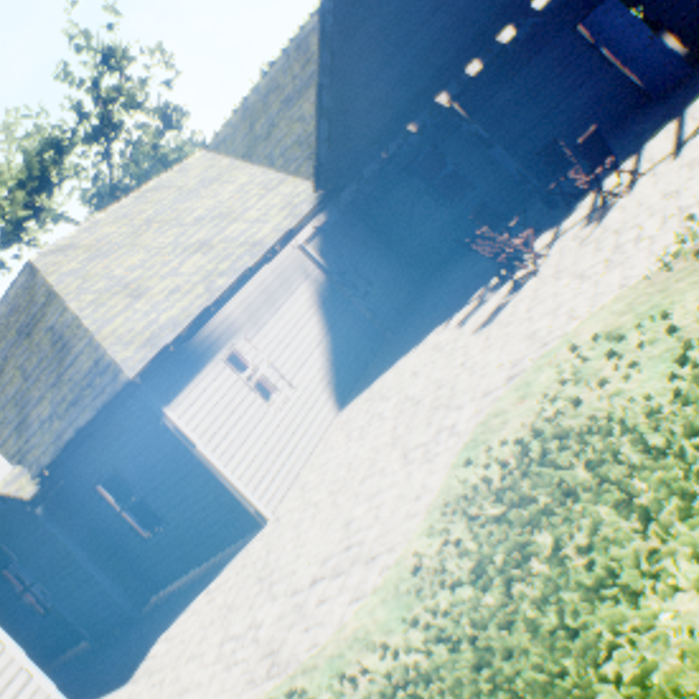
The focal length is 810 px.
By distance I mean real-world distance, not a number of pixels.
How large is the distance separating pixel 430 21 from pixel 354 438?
10.4m

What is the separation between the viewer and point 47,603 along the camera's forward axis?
1923 cm

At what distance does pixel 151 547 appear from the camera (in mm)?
16132

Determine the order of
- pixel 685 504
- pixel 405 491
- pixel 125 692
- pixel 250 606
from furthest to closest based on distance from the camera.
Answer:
pixel 125 692 > pixel 250 606 > pixel 405 491 > pixel 685 504

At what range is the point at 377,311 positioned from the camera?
2046 centimetres

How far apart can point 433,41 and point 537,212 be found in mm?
4819

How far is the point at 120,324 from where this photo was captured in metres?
15.8

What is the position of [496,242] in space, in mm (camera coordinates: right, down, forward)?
(2291, -1849, 14295)

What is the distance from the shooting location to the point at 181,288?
671 inches

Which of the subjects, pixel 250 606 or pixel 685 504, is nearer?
pixel 685 504

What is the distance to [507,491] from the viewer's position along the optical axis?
335 inches

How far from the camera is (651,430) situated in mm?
7382

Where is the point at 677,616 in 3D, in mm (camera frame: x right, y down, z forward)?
(1805, 1509, 5428)

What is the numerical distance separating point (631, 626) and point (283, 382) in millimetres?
11773

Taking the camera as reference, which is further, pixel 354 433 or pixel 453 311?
pixel 453 311

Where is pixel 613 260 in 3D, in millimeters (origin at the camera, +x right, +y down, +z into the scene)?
(3340, -1256, 11789)

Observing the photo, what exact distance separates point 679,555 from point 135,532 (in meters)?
12.2

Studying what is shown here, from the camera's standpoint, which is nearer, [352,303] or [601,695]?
[601,695]

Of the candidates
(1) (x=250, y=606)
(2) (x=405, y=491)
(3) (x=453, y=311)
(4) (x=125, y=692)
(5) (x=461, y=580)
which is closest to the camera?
(5) (x=461, y=580)

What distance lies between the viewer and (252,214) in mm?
20854

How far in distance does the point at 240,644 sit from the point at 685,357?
6.23 m

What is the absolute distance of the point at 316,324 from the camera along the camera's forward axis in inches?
730

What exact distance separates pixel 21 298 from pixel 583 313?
1459 centimetres
